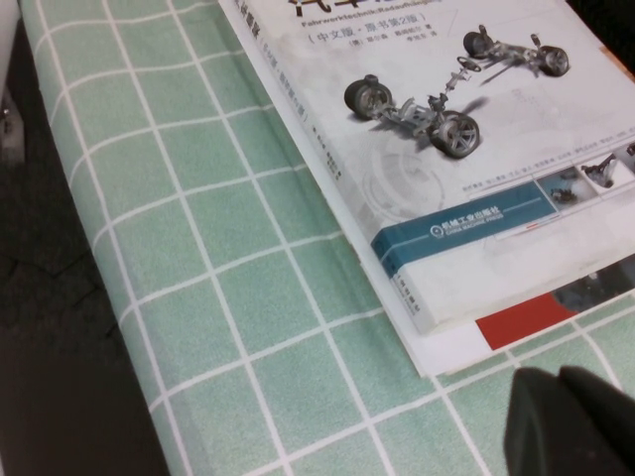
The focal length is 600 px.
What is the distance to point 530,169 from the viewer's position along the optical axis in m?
0.312

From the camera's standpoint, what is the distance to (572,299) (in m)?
0.287

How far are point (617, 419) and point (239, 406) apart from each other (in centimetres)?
19.1

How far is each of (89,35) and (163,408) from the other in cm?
23.5

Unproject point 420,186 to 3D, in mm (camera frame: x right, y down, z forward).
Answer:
(55, -29, 299)

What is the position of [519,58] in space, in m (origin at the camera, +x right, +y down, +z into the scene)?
(0.123, -0.110, 0.355)

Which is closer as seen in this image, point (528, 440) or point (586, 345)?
point (528, 440)

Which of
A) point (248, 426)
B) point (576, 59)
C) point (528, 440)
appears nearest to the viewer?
point (528, 440)

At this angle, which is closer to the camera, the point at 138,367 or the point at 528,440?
the point at 528,440

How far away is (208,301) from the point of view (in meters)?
0.285

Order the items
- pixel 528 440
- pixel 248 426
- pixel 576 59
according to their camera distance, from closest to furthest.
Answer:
1. pixel 528 440
2. pixel 248 426
3. pixel 576 59

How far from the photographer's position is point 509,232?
29.1cm

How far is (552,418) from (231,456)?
0.606 feet

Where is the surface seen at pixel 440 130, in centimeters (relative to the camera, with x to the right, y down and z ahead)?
(6.9, -6.1, 31.9)

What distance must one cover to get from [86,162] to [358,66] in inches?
6.20

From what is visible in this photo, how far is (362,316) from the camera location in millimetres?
287

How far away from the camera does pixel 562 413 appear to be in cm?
9.3

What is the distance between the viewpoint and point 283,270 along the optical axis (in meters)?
0.296

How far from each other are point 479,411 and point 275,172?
159 millimetres

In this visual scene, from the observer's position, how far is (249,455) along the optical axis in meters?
0.252

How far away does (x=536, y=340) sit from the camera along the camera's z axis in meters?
0.287

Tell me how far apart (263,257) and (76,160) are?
0.392ft

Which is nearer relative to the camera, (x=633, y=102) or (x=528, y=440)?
(x=528, y=440)
